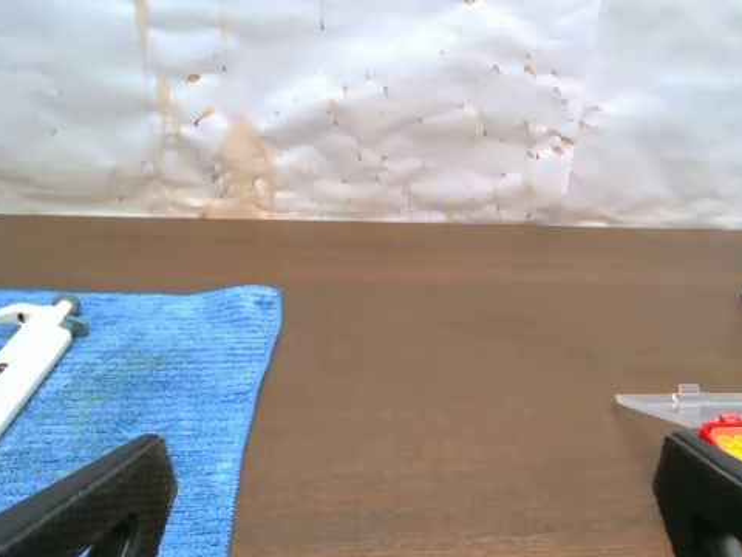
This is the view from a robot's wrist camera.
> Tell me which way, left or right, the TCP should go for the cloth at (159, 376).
left
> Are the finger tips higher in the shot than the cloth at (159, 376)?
no
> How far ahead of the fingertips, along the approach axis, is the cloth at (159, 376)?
205mm
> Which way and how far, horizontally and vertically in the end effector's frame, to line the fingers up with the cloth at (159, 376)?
left 187mm and down 146mm
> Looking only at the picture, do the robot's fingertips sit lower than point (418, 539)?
no
